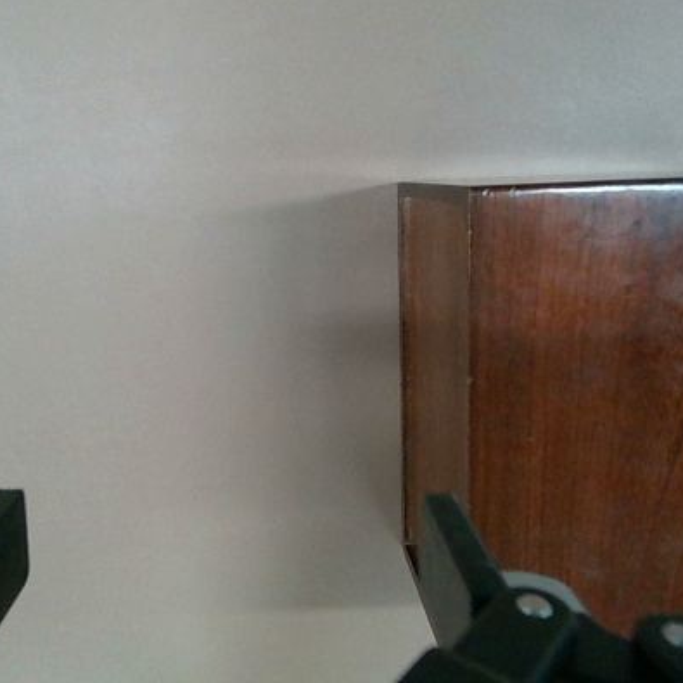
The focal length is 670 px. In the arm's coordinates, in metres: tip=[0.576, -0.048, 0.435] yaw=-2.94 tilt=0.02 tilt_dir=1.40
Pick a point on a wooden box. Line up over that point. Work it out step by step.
Wooden box: at (640, 374)
Where the gripper would land: (258, 290)
Offset right in the picture ≈ 0.230 m
Offset up in the picture ≈ -0.024 m
Picture right, in the arm's axes = (cos(yaw), sin(yaw)) = (cos(-2.94), sin(-2.94)) = (-0.980, -0.200)
Picture up, in the arm's axes = (-sin(yaw), cos(yaw)) = (0.200, -0.980)
Move = offset right · picture right + offset up · picture up = 0.230 · (-0.980, -0.200) + (-0.024) · (0.200, -0.980) = (-0.230, -0.022) m
Goal = tip + move = (0.576, -0.048) + (-0.230, -0.022) = (0.346, -0.070) m
Length of the move = √((-0.230)² + (-0.022)²) = 0.231 m
Already lined up (within 0.02 m)? 0.231 ≥ 0.02, so no
